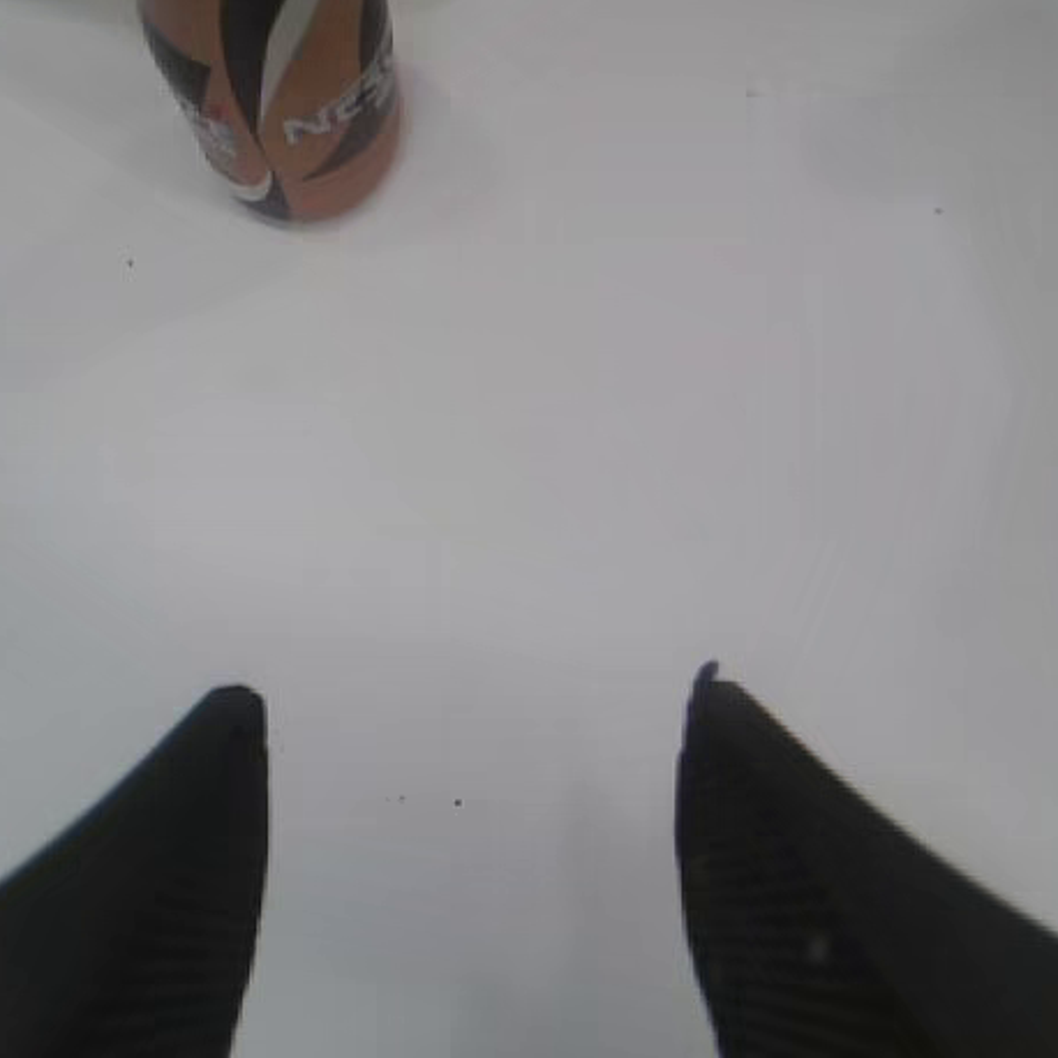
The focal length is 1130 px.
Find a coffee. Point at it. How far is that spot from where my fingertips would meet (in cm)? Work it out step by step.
Where the fingertips would meet: at (472, 765), depth ≈ 12.0 cm
Coffee: at (278, 88), depth ≈ 25.5 cm
Forward = object depth − fingertip depth = 25.5 − 12.0 = 13.5 cm
Right of the fingertips ≈ -4.1 cm
Down from the fingertips ≈ -11.6 cm
Distance = √(forward² + right² + down²) = √(13.5² + (-4.1)² + (-11.6)²) = 18.3 cm
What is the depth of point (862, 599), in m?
0.316
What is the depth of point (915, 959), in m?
0.071
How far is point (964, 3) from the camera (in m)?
0.343
